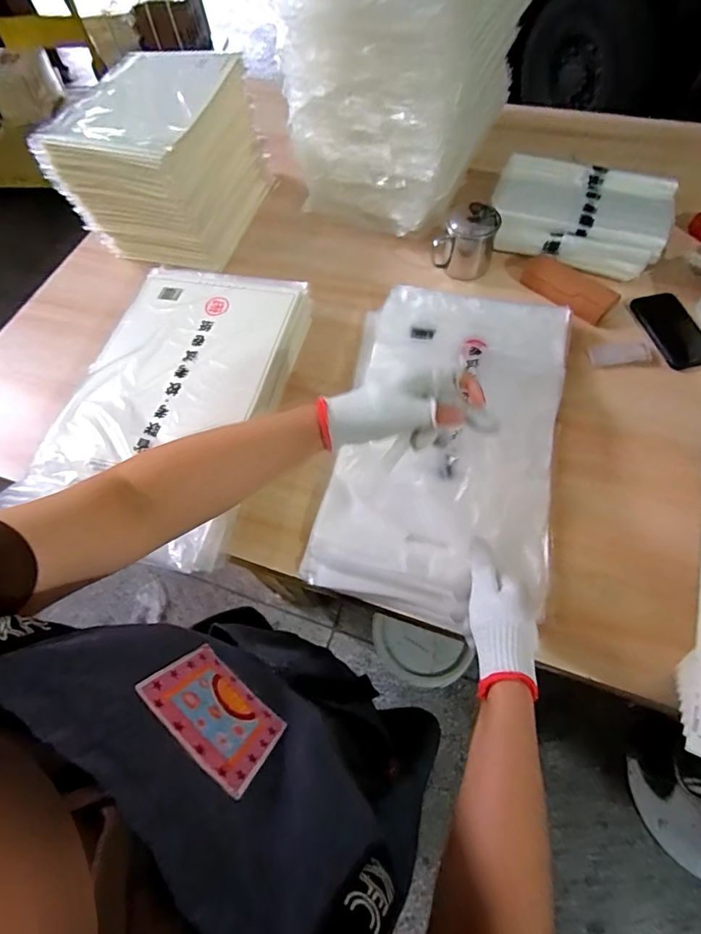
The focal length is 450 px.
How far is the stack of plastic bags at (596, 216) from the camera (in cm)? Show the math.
Edges: (491, 201), (671, 232)
Actual span ≈ 32.4 cm
Span in the image = √((671 - 491)² + (232 - 201)²) = 183 px
Depth = focal length · actual span / span in the image = 450 · 32.4 / 183 = 79.7 cm
